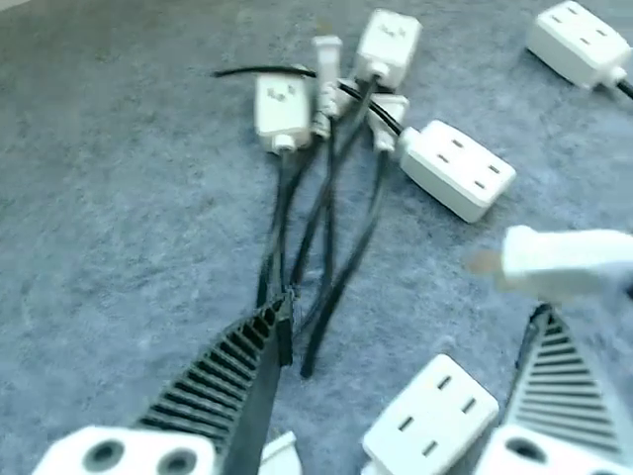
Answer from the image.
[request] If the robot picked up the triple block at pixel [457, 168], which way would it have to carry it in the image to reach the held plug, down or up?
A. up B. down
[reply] B.
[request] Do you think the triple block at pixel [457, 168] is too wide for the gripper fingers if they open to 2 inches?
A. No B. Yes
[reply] A.
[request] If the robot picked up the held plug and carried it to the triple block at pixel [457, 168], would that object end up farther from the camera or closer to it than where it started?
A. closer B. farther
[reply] B.
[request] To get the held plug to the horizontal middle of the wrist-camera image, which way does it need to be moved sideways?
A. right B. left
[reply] B.
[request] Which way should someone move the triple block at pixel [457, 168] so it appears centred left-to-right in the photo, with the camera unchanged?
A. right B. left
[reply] B.
